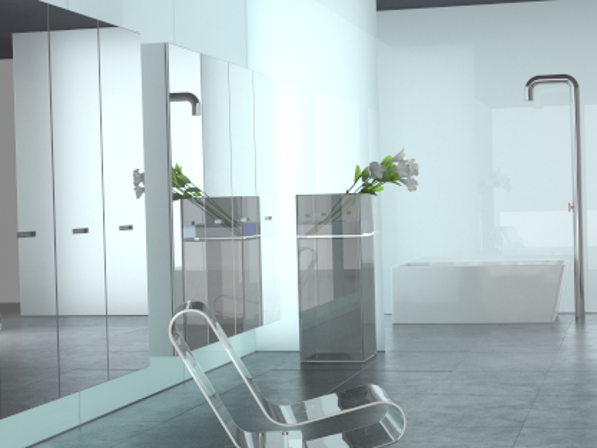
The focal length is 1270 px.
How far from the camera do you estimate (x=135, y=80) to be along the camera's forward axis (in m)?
8.34

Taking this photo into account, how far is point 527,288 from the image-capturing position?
557 inches

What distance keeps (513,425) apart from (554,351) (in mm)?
3828

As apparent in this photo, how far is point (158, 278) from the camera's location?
29.5 feet

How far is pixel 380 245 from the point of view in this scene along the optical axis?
38.9 feet

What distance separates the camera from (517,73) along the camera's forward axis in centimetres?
1529

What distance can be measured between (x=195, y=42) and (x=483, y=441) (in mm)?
4772

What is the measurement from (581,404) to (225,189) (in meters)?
3.31

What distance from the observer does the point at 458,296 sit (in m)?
14.3

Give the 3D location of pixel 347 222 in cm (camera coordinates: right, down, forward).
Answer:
(43, -1, 1113)

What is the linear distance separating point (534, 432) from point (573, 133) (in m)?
7.38

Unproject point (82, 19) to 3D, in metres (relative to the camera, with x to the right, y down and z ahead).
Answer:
(-1.28, -1.21, 7.56)

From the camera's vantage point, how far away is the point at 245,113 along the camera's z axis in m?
10.7

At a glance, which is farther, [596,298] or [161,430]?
[596,298]

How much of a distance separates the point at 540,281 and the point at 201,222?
5.75 meters

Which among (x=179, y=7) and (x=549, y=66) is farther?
(x=549, y=66)

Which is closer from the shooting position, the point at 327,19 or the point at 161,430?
the point at 161,430

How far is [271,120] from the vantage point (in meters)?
11.5

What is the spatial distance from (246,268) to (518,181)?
5.68 metres

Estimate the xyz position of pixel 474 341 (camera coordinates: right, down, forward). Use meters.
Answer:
(1.75, 1.16, 12.54)

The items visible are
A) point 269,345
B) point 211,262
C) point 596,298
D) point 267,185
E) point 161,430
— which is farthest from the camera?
point 596,298

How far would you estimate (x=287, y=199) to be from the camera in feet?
39.6

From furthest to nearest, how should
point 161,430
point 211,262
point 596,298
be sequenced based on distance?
1. point 596,298
2. point 211,262
3. point 161,430
